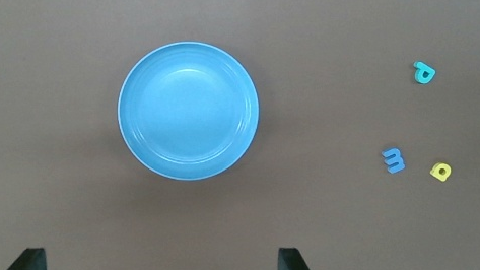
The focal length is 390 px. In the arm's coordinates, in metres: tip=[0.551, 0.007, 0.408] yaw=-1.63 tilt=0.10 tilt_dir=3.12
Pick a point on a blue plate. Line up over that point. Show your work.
Blue plate: pixel (188, 109)
Where the gripper would land: (179, 99)
Error right in the image ≈ 0.013 m
Error up in the image ≈ -0.015 m
Image right, in the arm's axes = (cos(yaw), sin(yaw)) = (cos(-1.63), sin(-1.63)) = (-0.059, -0.998)
Image up, in the arm's axes = (-sin(yaw), cos(yaw)) = (0.998, -0.059)
Move = error right × image right + error up × image up = 0.013 × (-0.059, -0.998) + (-0.015) × (0.998, -0.059) = (-0.016, -0.012) m
Target = tip + move = (0.551, 0.007) + (-0.016, -0.012) = (0.535, -0.005) m
Distance to move = √((-0.016)² + (-0.012)²) = 0.02000 m
Already lined up (within 0.02 m)? 0.02000 ≥ 0.02, so no
